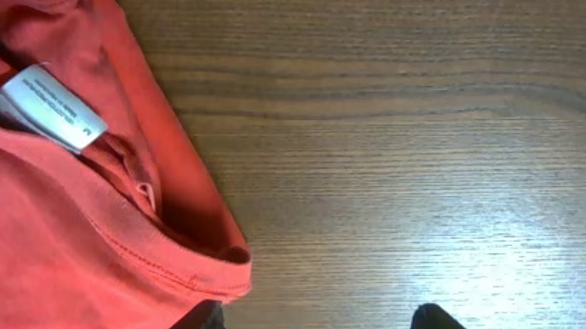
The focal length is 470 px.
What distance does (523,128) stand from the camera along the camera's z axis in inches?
9.00

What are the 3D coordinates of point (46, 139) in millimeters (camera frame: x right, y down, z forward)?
(-104, -11, 202)

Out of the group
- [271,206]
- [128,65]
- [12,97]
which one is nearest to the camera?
[12,97]

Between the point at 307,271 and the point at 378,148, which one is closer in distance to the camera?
the point at 378,148

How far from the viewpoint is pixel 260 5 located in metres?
0.213

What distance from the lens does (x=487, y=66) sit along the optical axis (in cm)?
22.0

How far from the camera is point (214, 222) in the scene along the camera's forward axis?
241 millimetres

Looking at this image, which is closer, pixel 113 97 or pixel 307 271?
pixel 113 97

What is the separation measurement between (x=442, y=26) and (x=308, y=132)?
81 millimetres

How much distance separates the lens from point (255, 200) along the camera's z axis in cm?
24.1

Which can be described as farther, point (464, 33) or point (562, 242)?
point (562, 242)

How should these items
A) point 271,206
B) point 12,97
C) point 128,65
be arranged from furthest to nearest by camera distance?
point 271,206, point 128,65, point 12,97

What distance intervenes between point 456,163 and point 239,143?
11.0 centimetres

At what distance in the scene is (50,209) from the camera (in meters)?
0.230

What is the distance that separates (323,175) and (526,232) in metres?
0.116

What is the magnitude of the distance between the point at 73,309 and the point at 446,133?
0.213 meters

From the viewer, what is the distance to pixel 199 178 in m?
0.235

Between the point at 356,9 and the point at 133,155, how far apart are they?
4.84 inches

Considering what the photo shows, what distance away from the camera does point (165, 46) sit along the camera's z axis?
0.219 m

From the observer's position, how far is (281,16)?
0.214 metres

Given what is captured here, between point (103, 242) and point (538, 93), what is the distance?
22.6 centimetres

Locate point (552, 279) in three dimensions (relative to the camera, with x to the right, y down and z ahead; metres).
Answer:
(0.147, 0.065, 0.255)

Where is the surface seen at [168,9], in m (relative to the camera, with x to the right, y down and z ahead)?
(-0.057, -0.071, 0.214)
